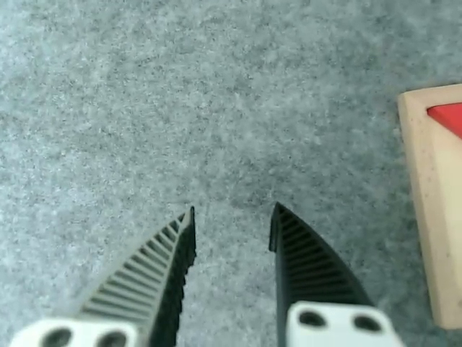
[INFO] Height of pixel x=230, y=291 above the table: 0cm
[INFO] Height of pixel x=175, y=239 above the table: 7cm
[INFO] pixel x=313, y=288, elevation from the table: 9cm
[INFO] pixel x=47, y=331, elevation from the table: 11cm
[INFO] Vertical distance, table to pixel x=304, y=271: 8cm
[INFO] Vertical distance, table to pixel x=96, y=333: 11cm
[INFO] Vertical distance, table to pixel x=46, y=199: 0cm
